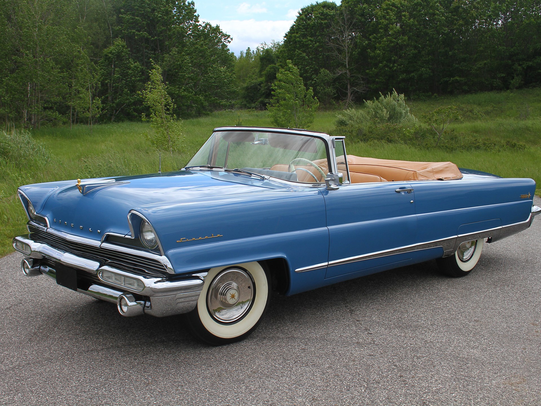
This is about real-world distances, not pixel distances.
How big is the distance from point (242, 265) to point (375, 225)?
1.24 meters

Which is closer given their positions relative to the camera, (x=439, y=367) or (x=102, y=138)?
(x=439, y=367)

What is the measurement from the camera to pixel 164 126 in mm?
13078

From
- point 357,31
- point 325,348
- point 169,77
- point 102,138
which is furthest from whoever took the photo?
point 357,31

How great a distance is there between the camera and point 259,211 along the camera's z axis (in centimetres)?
273

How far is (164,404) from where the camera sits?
214 centimetres

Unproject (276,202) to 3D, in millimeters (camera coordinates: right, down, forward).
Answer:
(40, -3, 2846)

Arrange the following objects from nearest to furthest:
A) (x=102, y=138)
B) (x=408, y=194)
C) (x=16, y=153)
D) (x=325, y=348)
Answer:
(x=325, y=348), (x=408, y=194), (x=16, y=153), (x=102, y=138)

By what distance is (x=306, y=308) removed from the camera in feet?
11.5

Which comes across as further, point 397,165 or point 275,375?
point 397,165

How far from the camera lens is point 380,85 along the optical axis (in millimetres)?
49875

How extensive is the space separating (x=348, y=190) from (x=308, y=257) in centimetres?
69

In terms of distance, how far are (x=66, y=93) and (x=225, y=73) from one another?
23.4m

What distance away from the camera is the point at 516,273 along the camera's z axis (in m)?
4.55

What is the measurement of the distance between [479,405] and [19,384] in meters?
2.43

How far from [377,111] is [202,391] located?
23.6m

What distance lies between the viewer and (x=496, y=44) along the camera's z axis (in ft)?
147

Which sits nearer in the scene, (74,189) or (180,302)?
(180,302)

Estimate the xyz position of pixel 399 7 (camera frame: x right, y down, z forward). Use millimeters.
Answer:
(15189, -22957, 49969)

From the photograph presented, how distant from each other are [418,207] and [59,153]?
54.9 feet

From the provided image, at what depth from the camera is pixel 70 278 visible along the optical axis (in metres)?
2.67

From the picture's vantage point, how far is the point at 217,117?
41.5 m

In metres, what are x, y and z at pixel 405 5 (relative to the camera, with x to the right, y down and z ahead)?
(15.74, -22.99, 49.53)
